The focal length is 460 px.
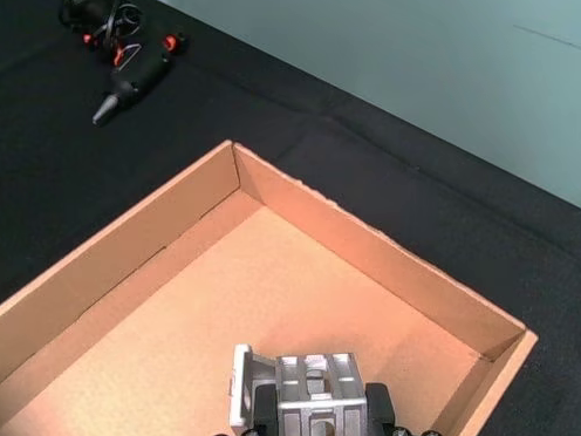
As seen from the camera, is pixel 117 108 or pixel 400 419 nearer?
pixel 400 419

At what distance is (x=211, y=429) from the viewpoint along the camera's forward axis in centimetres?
21.7

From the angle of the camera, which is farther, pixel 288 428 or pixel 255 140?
pixel 255 140

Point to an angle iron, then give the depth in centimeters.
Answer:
[315, 404], 14.9 centimeters

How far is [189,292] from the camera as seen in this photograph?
26.5cm

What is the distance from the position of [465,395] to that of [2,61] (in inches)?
18.00

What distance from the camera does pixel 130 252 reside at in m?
0.265

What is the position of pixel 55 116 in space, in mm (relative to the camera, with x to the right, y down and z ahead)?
(-187, -81, 369)

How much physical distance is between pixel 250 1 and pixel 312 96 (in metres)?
0.516

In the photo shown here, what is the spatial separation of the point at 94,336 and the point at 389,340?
0.528ft

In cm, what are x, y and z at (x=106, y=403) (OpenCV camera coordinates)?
(-9.3, 9.4, 22.6)

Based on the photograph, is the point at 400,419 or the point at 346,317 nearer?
the point at 400,419

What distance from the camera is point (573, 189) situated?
23.33 inches

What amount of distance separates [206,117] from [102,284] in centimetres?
16.0

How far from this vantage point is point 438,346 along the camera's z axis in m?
0.242

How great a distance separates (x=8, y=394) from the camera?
0.230 metres

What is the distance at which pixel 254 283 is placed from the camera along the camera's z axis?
0.880ft

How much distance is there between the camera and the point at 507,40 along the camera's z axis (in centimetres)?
53.5
